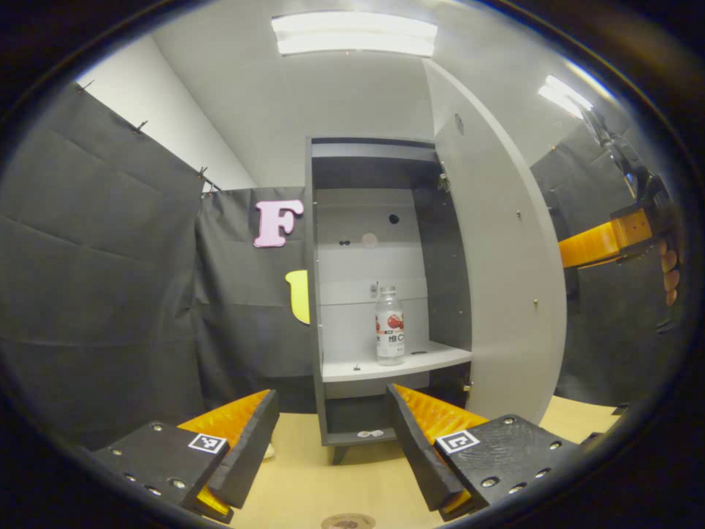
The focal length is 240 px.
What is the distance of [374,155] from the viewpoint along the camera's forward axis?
1.948 ft

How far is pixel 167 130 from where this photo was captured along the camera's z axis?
1123 millimetres

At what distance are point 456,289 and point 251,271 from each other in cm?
107.2

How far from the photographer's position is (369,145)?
596 millimetres

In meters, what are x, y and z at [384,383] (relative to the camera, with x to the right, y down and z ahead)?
(0.129, 0.494, 0.756)

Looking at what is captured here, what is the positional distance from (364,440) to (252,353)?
84.1cm

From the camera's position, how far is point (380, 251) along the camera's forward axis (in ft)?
2.81

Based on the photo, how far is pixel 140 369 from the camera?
560 millimetres

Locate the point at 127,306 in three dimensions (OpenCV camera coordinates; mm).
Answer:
(-877, 185, 590)

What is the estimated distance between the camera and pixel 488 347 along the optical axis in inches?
17.01

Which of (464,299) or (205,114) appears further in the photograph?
(205,114)

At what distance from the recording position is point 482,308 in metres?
0.47

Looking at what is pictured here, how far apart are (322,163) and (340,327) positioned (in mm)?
606

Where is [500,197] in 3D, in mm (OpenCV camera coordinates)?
(305, -154, 392)

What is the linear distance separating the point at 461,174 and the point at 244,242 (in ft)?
4.06

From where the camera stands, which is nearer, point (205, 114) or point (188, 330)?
point (188, 330)

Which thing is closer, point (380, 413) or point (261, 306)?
point (380, 413)

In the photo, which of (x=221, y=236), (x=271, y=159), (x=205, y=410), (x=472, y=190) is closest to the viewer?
(x=472, y=190)

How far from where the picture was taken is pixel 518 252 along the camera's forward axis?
0.36m

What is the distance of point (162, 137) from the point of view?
42.57 inches

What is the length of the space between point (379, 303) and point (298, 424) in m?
0.66

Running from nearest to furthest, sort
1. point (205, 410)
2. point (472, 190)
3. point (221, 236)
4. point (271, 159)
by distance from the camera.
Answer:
point (472, 190), point (205, 410), point (221, 236), point (271, 159)

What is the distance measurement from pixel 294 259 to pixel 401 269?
2.402ft
